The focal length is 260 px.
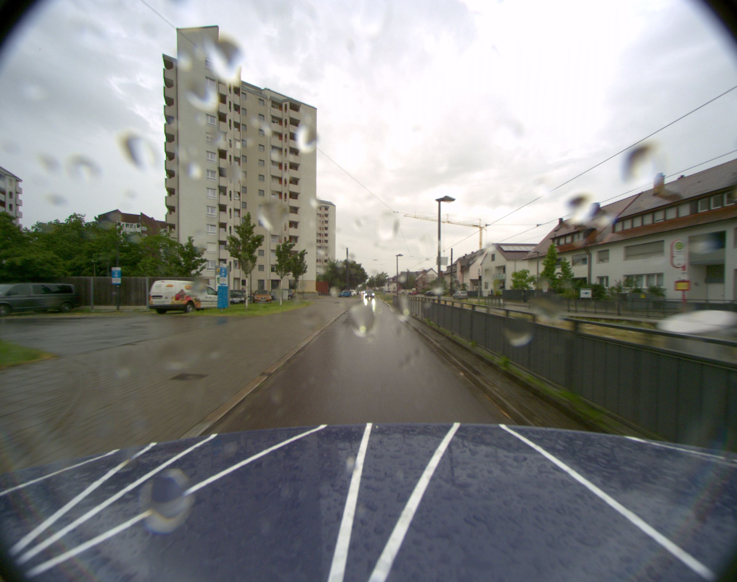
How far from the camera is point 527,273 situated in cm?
3413

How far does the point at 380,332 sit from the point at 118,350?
7.47 m

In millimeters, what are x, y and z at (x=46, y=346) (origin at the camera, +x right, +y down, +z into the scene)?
(-8188, 1336, 6553)

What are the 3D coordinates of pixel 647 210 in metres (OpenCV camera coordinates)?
(25.10, -7.55, 23.43)

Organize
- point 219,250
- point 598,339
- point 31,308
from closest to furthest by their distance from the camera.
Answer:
point 598,339 → point 31,308 → point 219,250

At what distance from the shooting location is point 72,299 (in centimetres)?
1763

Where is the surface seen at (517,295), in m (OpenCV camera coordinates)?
(19.97, 0.22, 35.03)

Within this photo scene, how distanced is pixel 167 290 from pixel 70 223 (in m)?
53.1

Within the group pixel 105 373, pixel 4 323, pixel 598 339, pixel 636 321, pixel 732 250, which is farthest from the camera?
pixel 732 250

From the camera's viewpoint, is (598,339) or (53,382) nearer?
(53,382)

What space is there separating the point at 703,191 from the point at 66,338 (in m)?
39.9

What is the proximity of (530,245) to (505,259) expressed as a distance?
25.8 ft

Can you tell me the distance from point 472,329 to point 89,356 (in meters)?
8.61

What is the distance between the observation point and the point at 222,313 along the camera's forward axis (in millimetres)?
14243

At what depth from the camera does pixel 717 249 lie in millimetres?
18479

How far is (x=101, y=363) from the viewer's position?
5.46 metres

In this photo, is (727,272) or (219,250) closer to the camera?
(727,272)

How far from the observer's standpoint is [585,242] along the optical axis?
97.3ft

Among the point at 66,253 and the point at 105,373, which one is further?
the point at 66,253

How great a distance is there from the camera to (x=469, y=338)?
5799 mm

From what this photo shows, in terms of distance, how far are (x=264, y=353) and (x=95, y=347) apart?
14.3 ft

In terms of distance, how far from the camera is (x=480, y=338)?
202 inches

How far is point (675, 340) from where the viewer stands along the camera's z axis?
220 cm
